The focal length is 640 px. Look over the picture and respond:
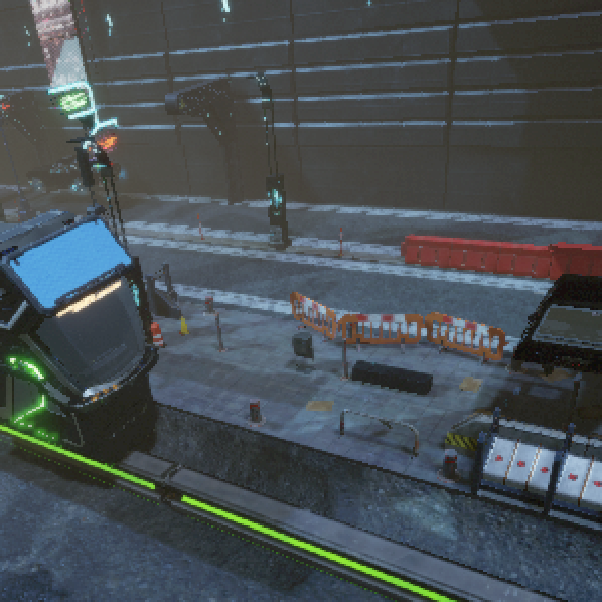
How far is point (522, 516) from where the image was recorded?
1146cm

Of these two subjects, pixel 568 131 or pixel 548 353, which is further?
pixel 568 131

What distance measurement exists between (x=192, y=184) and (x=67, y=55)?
8.50 metres

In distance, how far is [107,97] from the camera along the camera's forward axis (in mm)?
31691

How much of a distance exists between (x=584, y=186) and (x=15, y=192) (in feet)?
92.7

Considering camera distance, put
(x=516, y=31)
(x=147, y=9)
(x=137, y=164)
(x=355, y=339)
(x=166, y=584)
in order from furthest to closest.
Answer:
(x=137, y=164), (x=147, y=9), (x=516, y=31), (x=355, y=339), (x=166, y=584)

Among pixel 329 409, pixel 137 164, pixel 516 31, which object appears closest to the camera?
pixel 329 409

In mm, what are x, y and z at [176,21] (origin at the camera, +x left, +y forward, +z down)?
(5342, 28680, -10955)

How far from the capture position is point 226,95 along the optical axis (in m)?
28.1

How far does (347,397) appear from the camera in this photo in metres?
15.0

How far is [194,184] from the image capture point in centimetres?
3145

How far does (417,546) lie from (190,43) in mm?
23507

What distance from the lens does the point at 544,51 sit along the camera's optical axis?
75.1 ft

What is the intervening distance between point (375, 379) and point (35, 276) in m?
7.87

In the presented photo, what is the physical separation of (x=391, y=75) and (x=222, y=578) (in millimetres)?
19166

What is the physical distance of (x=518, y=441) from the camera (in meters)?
12.0

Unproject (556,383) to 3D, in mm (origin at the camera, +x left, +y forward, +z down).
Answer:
(-5525, 15053, 1984)

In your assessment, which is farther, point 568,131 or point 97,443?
point 568,131

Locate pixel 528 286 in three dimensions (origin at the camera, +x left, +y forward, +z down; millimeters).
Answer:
(-6225, 19676, -136)

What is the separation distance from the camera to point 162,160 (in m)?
31.8

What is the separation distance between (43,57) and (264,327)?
22.2 metres

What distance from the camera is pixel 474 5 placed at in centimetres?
2337

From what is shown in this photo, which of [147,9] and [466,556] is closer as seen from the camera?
[466,556]
